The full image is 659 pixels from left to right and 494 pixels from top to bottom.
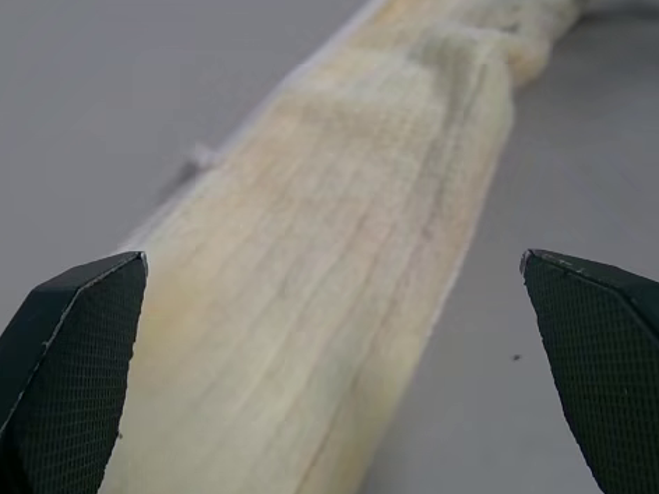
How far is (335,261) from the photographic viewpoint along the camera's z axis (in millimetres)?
185

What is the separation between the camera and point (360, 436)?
0.15 metres

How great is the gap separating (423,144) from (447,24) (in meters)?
0.11

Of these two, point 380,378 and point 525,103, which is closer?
point 380,378

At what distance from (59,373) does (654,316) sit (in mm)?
75

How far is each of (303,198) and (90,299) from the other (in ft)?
0.45

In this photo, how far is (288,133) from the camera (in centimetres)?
23.5

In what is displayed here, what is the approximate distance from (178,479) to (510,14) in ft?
0.92

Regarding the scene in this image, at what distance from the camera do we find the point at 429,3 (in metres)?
0.32

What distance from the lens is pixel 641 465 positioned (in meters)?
0.07

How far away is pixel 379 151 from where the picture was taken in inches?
8.68

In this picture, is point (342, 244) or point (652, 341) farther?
point (342, 244)

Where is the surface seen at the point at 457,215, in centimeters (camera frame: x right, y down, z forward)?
(4.5, -1.1, 20.0)

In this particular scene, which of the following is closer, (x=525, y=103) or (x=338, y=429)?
(x=338, y=429)

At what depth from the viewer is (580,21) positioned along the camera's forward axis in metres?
0.31

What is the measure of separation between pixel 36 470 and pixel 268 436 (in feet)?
0.31

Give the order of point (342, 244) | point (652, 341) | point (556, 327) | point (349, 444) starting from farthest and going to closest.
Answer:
point (342, 244)
point (349, 444)
point (556, 327)
point (652, 341)

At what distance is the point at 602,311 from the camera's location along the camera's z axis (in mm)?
82

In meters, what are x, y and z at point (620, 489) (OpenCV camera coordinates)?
(0.039, 0.033, 0.079)

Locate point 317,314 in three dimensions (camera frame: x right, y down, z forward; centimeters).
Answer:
(-0.4, 2.1, 17.2)

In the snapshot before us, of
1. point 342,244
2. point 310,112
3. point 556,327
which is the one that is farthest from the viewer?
point 310,112

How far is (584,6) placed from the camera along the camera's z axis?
1.051 ft

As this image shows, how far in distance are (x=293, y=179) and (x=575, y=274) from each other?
140mm
